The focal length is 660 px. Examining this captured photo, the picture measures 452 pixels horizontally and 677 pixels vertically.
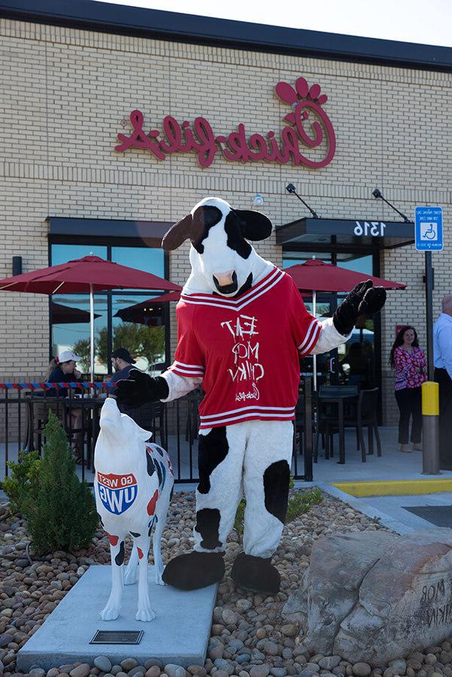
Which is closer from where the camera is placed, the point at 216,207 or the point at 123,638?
the point at 123,638

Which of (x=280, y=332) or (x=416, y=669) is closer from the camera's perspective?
(x=416, y=669)

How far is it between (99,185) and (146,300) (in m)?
2.09

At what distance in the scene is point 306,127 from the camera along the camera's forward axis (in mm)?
12023

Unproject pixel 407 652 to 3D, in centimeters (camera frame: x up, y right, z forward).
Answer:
(-144, 83, 299)

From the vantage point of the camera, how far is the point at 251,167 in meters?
11.7

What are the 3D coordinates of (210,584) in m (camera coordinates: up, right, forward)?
(-1.36, -0.09, 3.63)

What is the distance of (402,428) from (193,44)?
24.3 feet

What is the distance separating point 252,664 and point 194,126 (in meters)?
9.83

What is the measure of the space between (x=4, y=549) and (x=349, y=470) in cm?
423

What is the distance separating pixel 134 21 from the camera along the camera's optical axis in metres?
10.9

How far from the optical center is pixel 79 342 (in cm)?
1120

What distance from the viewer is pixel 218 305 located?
3631 mm

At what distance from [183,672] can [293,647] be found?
610 millimetres

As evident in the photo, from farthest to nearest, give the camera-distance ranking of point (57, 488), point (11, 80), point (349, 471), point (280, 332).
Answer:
point (11, 80) → point (349, 471) → point (57, 488) → point (280, 332)

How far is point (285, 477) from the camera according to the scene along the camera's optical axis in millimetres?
3645

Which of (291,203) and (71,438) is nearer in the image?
(71,438)

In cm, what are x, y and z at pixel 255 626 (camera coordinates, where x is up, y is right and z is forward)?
(-148, 15, 336)

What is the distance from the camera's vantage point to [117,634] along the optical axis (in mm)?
3070

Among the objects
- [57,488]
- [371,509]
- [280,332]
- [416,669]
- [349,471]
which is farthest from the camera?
[349,471]

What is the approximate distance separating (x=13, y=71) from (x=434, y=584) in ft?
33.9

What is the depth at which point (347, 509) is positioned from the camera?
557 centimetres

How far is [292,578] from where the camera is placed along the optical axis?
395cm
